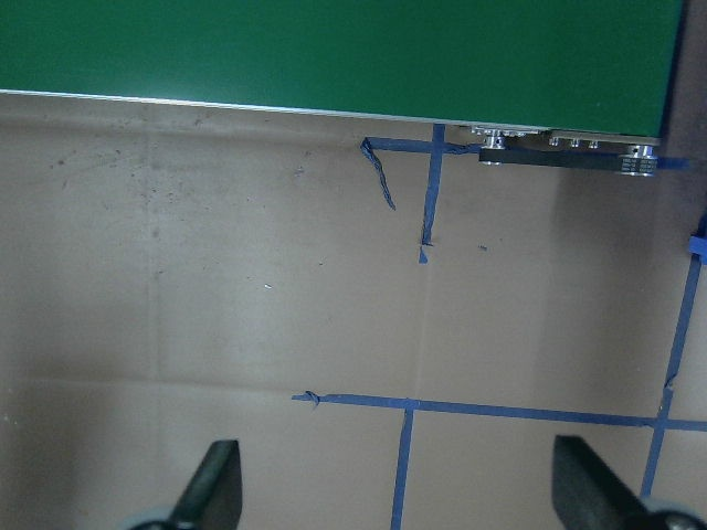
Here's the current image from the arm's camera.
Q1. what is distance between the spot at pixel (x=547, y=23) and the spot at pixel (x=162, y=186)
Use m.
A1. approx 0.333 metres

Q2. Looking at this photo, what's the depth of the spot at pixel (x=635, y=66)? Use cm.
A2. 35.5 centimetres.

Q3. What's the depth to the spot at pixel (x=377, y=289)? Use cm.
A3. That's 46.8 centimetres.

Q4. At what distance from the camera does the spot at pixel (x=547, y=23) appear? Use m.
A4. Its depth is about 0.352 metres.

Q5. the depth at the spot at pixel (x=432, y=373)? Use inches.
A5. It's about 19.0 inches away.

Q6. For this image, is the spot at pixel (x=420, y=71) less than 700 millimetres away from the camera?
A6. yes

